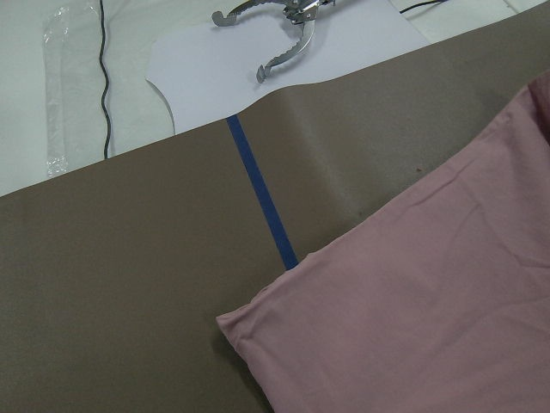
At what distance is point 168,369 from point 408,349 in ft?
0.521

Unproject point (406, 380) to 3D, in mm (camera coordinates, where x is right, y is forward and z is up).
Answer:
(82, 250, -107)

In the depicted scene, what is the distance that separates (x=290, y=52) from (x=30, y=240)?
36.4 centimetres

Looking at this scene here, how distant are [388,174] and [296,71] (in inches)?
9.94

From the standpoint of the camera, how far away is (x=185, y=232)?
311 millimetres

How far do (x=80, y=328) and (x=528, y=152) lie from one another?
14.31 inches

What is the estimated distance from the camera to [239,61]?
53.2 cm

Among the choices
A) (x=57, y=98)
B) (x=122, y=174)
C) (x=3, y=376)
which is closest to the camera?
(x=3, y=376)

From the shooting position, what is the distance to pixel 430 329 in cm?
26.2

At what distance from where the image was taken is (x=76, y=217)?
32.8 cm

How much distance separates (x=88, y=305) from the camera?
0.963 feet

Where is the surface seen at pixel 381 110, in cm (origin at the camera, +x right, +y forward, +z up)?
(9.1, 34.5, 8.5)

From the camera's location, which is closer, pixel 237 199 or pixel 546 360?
pixel 546 360

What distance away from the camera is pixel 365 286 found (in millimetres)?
278

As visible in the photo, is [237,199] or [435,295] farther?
[237,199]

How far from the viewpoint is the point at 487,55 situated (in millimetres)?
361

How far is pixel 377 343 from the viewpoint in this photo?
26.1 centimetres

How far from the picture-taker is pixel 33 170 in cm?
48.8

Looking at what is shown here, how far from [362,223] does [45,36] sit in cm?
57.8

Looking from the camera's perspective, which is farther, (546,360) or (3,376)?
(3,376)

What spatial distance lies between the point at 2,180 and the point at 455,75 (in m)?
0.518

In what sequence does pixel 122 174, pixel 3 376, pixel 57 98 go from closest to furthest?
1. pixel 3 376
2. pixel 122 174
3. pixel 57 98

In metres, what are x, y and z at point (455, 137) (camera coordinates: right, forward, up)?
(0.147, 0.326, 0.058)
